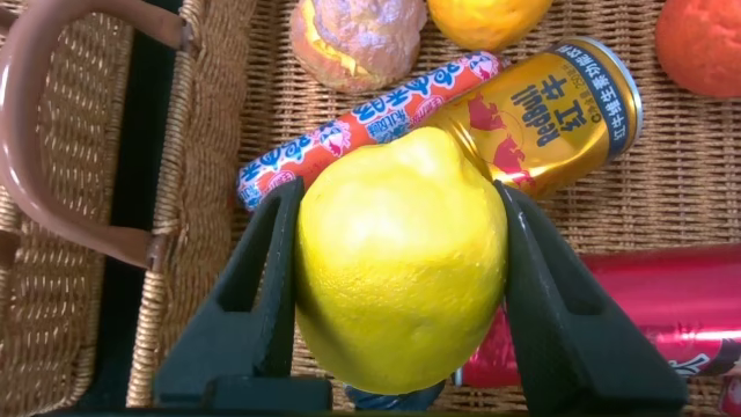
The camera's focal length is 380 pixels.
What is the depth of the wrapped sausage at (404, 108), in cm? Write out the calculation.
True span: about 16.4 cm
Edges: (237, 194), (499, 60)
Apparent span = sqrt((499 - 237)^2 + (194 - 60)^2) = 294 px
Distance = focal length * true span / apparent span = 380 * 16.4 / 294 = 21.2 cm
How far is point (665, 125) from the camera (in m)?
0.210
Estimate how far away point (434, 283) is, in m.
0.096
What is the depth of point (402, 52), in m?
0.207
